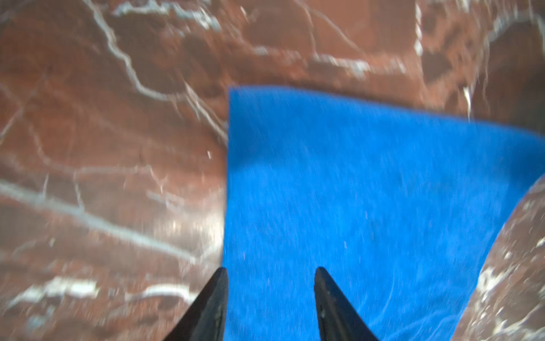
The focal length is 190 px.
How far should I advance the hand so its fingertips are level with the blue cloth seen at (381, 193) in inches? Answer in a sentence. -> That'd be 2.9in.
Gripper needs to go left or right to reach the blue cloth seen at (381, 193)? Tell me briefly. -> Right, I think.
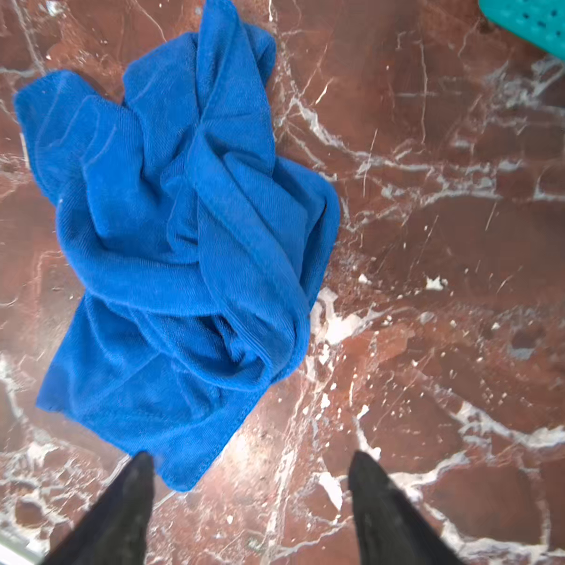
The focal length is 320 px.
How far should I advance the hand so its fingertips are level with the blue towel seen at (198, 224) in inches? Answer in a sentence. -> That'd be 5.0in.
Gripper needs to go left or right to reach the blue towel seen at (198, 224)? Tell me briefly. -> Left, I think.
